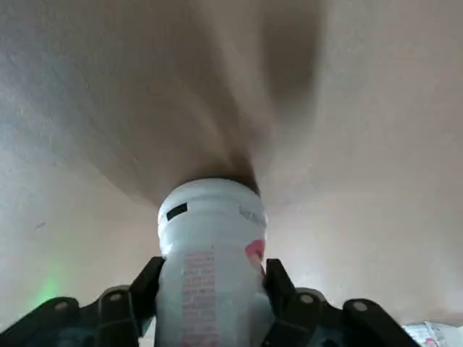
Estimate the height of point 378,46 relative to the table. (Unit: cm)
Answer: 0.0
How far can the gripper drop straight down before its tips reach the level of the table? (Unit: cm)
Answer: 3.7
